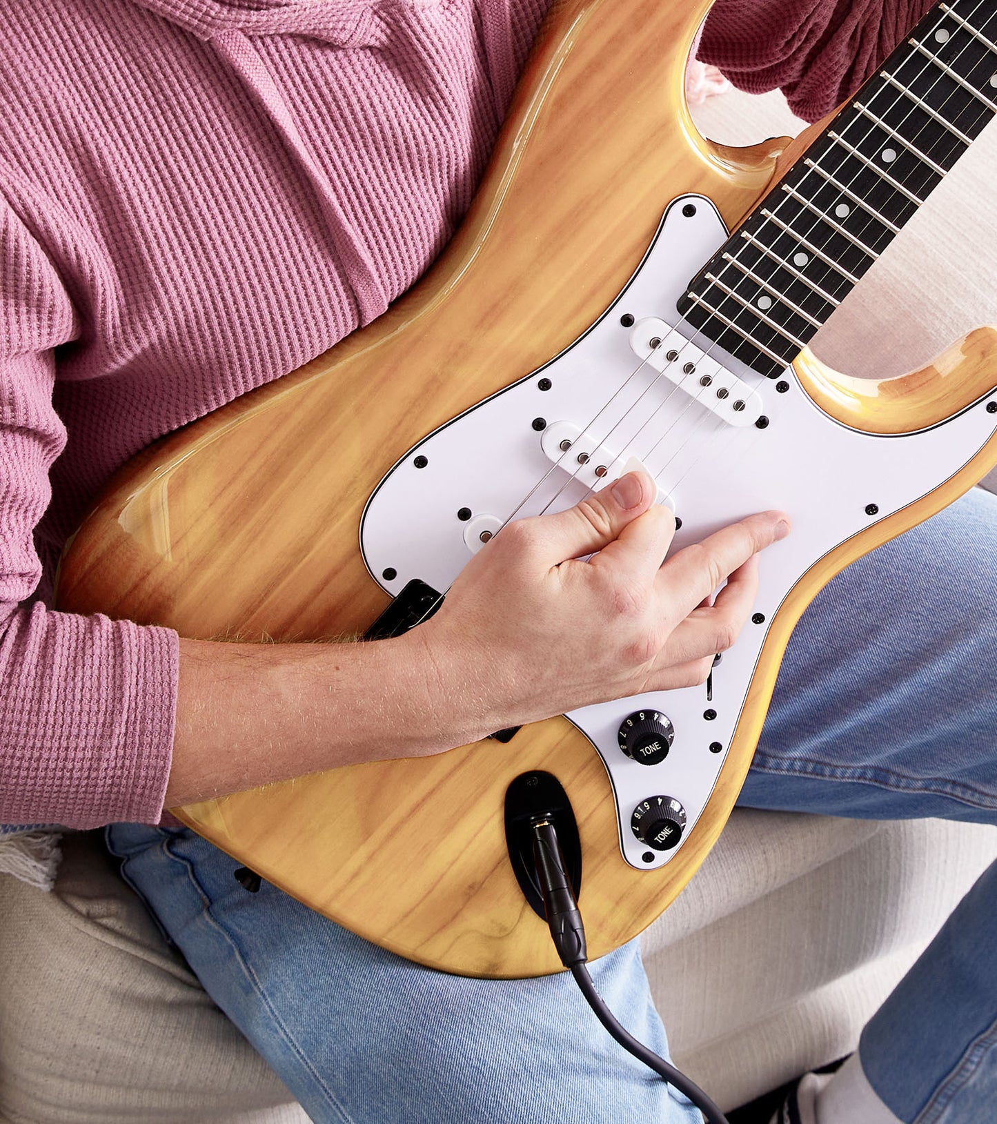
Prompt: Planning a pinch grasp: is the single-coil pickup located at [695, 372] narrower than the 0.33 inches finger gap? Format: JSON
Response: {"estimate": false}

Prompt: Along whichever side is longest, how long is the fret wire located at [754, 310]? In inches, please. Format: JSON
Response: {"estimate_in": 2.3}

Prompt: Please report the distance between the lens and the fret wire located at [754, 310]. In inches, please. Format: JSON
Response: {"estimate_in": 26.2}

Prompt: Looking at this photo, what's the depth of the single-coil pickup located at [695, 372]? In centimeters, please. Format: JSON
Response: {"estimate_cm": 67.5}

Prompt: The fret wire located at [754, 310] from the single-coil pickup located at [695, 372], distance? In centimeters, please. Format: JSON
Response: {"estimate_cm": 4.0}

